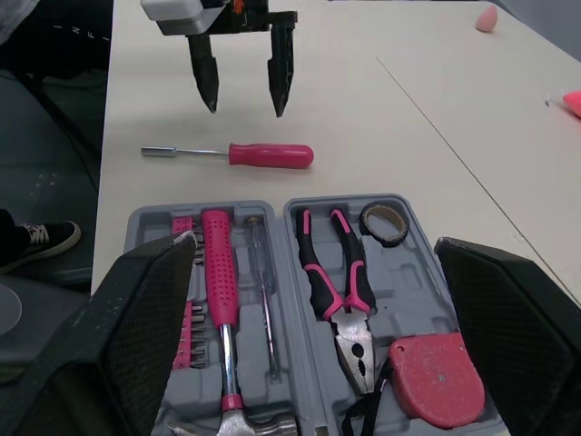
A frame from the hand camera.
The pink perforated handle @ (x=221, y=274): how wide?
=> 21 millimeters
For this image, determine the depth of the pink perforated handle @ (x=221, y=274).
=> 263 millimeters
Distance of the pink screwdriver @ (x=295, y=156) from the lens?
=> 361 millimeters
